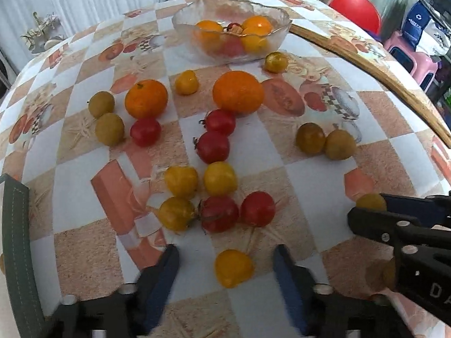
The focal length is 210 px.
After img = np.fliplr(img), which side of the tan fruit at (101, 103) is the yellow tomato at (219, 178) on, left or right?
[a] right [b] left

b

If a push sent the red cherry tomato at (258, 208) sliding away from the tan fruit at (101, 103), which direction would it head from the camera's viewpoint, right or left?
[a] left [b] right

b

With scissors working down from the picture's top, which of the yellow tomato at (219, 178) or the tan fruit at (101, 103) do they reach first?
[a] the yellow tomato [b] the tan fruit

b

